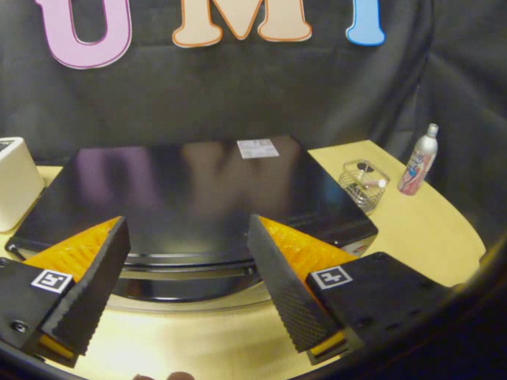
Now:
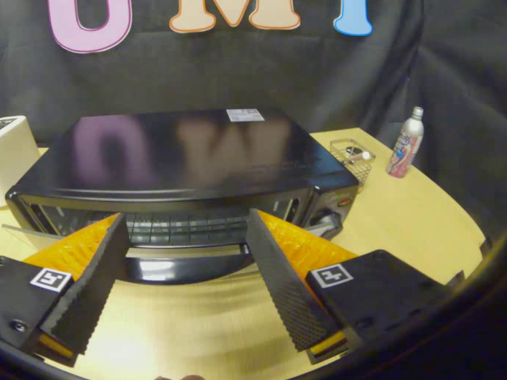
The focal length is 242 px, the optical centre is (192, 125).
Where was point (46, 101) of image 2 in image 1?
[46, 119]
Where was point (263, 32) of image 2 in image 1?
[273, 44]
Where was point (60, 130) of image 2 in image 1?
[62, 151]
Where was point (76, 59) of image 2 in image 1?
[74, 75]
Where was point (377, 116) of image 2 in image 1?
[388, 127]
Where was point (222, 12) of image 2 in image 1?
[229, 24]
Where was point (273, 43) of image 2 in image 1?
[283, 56]
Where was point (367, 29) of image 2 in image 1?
[380, 38]
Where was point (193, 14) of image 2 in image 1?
[198, 26]
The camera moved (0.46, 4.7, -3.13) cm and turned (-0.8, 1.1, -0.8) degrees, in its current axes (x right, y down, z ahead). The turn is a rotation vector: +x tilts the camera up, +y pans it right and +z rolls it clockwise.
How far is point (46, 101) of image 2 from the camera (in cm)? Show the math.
Match in image 1: (46, 119)
Lens distortion: too large to triangulate
Estimated depth ≈ 63.8 cm
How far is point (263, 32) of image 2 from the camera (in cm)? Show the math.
Match in image 1: (273, 44)
Lens distortion: too large to triangulate
Estimated depth ≈ 55.9 cm
